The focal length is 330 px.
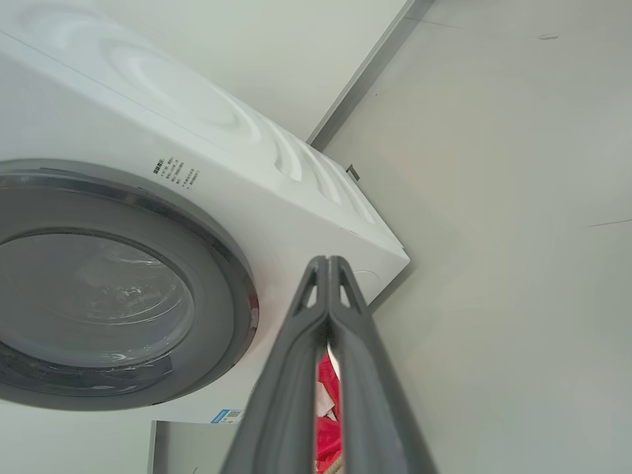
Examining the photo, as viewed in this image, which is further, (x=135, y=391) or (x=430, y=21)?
(x=430, y=21)

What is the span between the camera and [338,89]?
0.976 metres

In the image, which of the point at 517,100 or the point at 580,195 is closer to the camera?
the point at 580,195

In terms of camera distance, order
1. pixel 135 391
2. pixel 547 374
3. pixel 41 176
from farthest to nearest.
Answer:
1. pixel 135 391
2. pixel 547 374
3. pixel 41 176

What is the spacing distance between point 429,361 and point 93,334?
579mm

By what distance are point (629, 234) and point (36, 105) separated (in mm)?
680

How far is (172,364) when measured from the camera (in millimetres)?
552

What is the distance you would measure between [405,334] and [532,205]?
29.7cm

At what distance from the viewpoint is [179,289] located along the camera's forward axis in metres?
0.534

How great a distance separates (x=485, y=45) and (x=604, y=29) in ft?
0.839

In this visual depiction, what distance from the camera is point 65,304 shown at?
0.502 metres

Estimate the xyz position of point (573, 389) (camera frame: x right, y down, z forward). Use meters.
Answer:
(0.303, 0.179, 0.360)

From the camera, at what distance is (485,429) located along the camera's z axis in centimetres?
41.1

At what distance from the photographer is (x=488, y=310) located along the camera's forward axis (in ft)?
1.584

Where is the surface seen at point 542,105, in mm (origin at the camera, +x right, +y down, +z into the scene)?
(391, -227, 565)

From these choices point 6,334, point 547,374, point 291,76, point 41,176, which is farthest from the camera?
point 291,76

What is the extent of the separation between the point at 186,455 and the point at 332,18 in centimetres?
143.1

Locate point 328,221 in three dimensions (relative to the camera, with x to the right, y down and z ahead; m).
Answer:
(0.018, -0.024, 0.482)

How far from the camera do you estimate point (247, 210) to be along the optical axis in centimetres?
44.1

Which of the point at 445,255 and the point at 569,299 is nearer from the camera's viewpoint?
the point at 569,299

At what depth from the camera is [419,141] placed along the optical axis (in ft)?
2.607

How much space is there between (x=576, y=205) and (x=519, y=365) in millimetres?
237

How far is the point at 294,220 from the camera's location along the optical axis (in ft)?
1.525
